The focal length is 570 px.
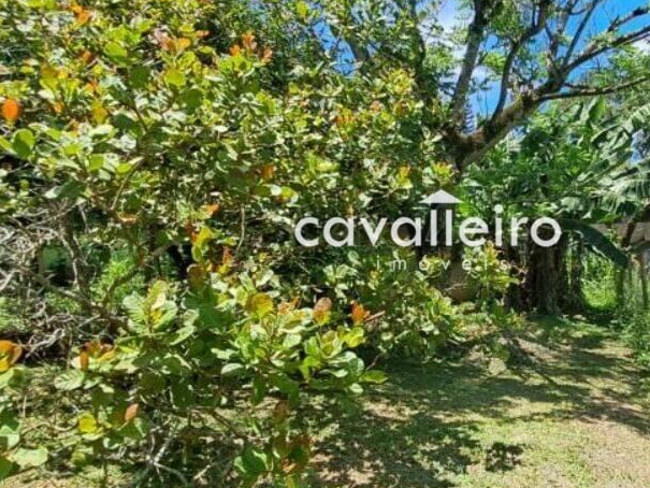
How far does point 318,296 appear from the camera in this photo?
13.9 feet

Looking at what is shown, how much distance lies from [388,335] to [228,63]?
6.70ft

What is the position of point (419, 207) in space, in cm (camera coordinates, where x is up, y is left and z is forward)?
(34, -93, 523)

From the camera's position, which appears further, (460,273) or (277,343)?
(460,273)

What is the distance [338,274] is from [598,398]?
382 centimetres

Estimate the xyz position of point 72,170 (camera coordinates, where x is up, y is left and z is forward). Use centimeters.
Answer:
(29, 92, 237)

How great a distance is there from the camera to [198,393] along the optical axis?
2.66m

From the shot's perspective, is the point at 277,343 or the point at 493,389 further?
the point at 493,389

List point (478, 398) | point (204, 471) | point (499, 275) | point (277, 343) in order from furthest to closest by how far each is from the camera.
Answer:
point (478, 398) > point (499, 275) > point (204, 471) > point (277, 343)

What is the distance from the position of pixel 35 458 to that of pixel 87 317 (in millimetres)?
1309

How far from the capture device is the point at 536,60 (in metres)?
8.55

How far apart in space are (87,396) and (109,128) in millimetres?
1220

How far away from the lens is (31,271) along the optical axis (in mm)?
3199

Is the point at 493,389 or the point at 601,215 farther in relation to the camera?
the point at 601,215

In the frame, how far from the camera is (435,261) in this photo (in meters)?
4.28

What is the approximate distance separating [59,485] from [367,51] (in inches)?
199

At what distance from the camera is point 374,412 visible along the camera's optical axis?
5630mm

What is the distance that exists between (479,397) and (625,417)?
1.56 metres

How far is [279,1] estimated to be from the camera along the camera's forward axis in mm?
5500

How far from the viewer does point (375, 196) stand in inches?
176

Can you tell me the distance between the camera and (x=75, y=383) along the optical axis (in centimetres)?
229

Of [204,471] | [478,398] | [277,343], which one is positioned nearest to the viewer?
[277,343]

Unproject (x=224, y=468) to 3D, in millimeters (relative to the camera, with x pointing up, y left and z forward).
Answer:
(-1128, 464, 3032)
